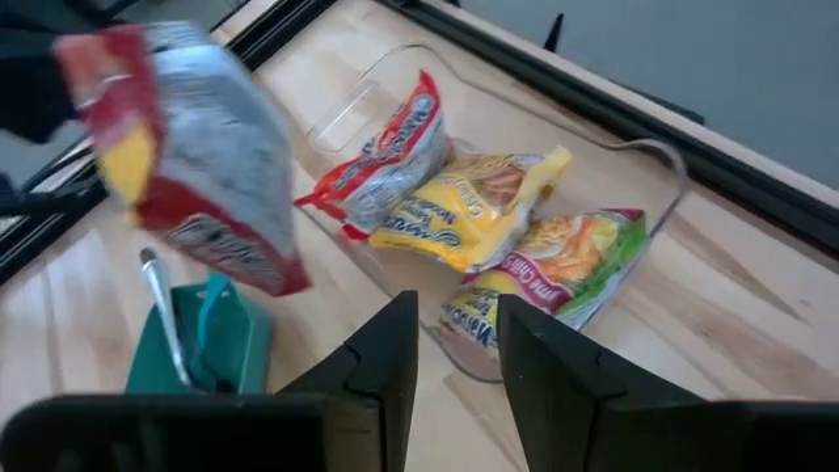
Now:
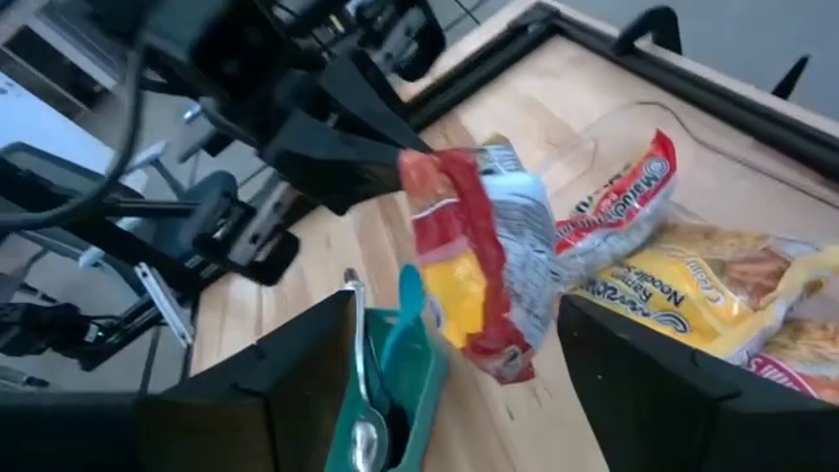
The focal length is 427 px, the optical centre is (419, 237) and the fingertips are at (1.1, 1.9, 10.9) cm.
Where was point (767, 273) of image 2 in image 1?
[510, 183]
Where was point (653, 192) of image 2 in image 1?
[424, 126]
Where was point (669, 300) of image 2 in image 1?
[444, 221]
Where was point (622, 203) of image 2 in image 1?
[398, 140]
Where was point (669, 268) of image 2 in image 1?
[444, 193]
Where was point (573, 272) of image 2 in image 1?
[368, 211]
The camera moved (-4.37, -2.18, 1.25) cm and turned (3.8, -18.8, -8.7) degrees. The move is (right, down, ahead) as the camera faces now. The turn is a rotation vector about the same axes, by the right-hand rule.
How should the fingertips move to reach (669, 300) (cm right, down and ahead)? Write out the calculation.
Match in image 1: (444, 221)
Lens distortion: small
With the camera's turn undone = (444, 221) rotated by (-3.8, 18.8, 8.7) degrees = (592, 265)
Parallax in x = 592 - 669 = -77 px
Pixels from centre = 592 - 419 = 173 px
Depth = (focal length · move right - pixels from centre · move ahead) / parallax = (427 · (-4.37) - 173 · 1.25) / (-77) = (-1865.99 - 216.25) / (-77) = -2082.24 / (-77) = 27.0 cm
Right of the camera ≈ 15.9 cm
Down from the camera ≈ 4.1 cm
Offset = (right, down, depth) - fingertips = (15.9, 4.1, 27.0) - (1.1, 1.9, 10.9) = (14.8, 2.2, 16.1) cm
If I closed now, would that point be between the fingertips? no
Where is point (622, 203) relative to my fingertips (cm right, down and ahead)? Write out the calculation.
Match in image 1: (398, 140)
Lens distortion: small
With the camera's turn undone = (398, 140) rotated by (-3.8, 18.8, 8.7) degrees = (554, 175)
Parallax in x = 554 - 622 = -68 px
Pixels from centre = 554 - 419 = 135 px
Depth = (focal length · move right - pixels from centre · move ahead) / parallax = (427 · (-4.37) - 135 · 1.25) / (-68) = (-1865.99 - 168.75) / (-68) = -2034.74 / (-68) = 29.9 cm
Right of the camera = (x - centre x) · depth / focal length = (622 - 419) · 29.9 / 427 = 14.2 cm
Down from the camera = (y - centre y) · depth / focal length = (203 - 237) · 29.9 / 427 = -2.4 cm
Offset = (right, down, depth) - fingertips = (14.2, -2.4, 29.9) - (1.1, 1.9, 10.9) = (13.1, -4.3, 19.0) cm
If I closed now, would that point be between the fingertips? no
